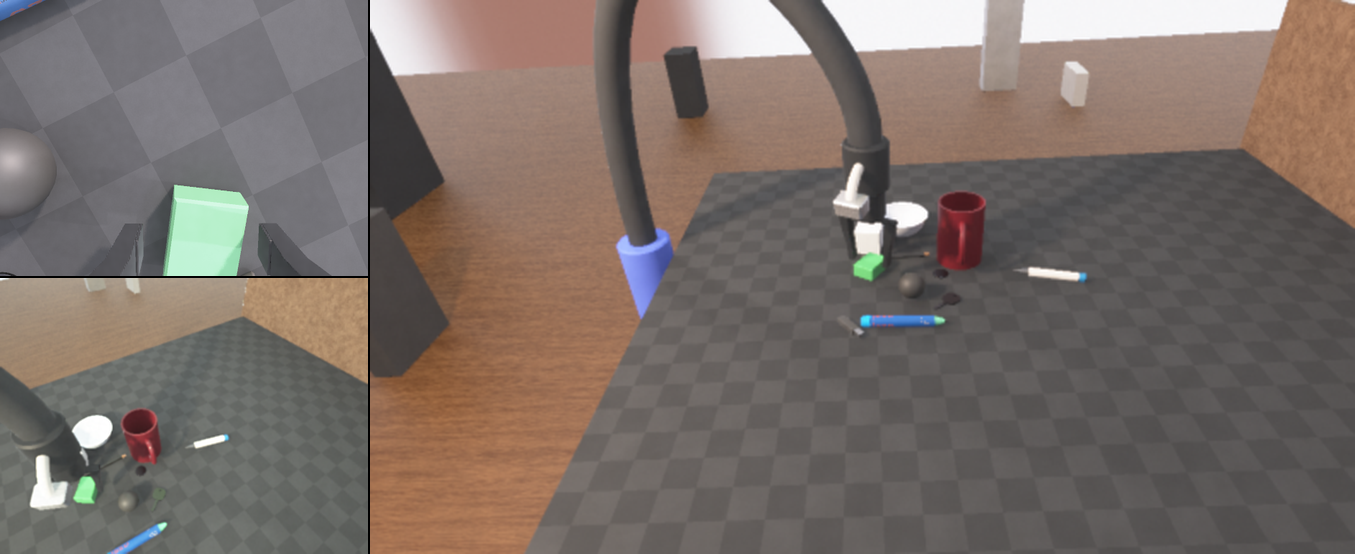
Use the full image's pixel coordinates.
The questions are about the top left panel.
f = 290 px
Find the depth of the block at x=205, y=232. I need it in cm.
13.5
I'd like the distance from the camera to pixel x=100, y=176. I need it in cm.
15.0
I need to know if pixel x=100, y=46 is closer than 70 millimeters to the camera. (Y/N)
N.
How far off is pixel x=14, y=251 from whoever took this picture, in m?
0.155
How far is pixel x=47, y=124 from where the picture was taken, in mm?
145
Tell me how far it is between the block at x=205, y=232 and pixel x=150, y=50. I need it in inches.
3.6
